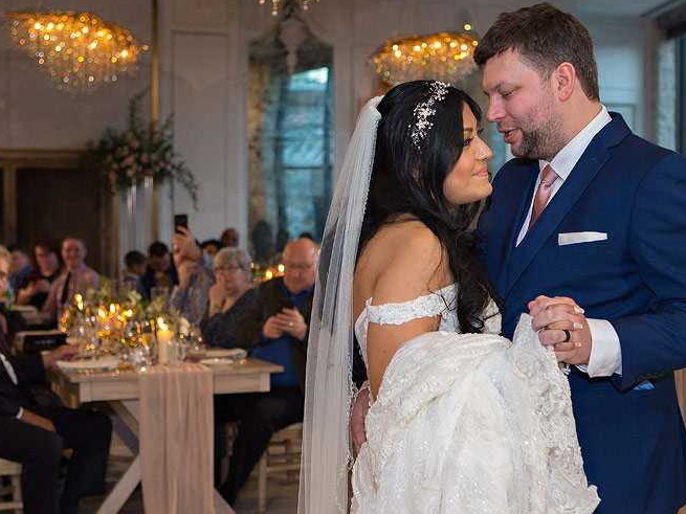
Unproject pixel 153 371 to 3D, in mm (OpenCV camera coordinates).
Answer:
(-941, 570, 5330)

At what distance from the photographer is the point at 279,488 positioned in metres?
6.52

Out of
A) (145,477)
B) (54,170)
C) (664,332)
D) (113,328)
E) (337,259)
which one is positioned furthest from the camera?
(54,170)

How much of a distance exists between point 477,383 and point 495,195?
25.7 inches

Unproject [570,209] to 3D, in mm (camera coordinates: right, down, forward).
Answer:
(488, -101, 2232)

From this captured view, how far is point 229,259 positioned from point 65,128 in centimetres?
596

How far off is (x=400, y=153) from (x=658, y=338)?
2.48 ft

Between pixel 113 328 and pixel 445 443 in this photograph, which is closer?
pixel 445 443

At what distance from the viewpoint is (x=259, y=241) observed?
12.7m

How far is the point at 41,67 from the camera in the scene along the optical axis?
40.1ft

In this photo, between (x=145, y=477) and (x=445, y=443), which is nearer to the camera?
(x=445, y=443)

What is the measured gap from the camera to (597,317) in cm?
222

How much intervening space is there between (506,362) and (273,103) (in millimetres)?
10964

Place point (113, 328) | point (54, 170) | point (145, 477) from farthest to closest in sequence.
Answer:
1. point (54, 170)
2. point (113, 328)
3. point (145, 477)

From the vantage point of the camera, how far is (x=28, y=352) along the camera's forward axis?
6.13 meters

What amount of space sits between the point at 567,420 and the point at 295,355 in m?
3.87

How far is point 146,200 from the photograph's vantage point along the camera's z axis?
12.5 meters

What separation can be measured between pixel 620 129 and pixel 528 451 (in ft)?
2.46

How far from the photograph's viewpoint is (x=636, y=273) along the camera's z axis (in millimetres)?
2189

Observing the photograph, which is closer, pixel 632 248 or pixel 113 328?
pixel 632 248

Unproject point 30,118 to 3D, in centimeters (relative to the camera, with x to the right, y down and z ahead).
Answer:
(-352, -156, 1226)

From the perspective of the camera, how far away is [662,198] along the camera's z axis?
6.93ft

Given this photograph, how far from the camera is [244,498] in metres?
6.25
